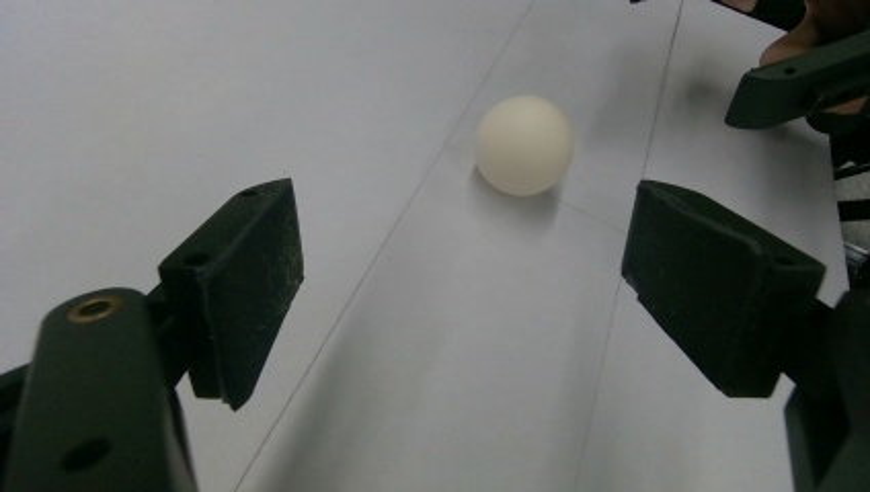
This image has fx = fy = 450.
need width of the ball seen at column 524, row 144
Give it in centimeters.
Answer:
3.8 cm
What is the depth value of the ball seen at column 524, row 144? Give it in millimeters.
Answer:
165 mm
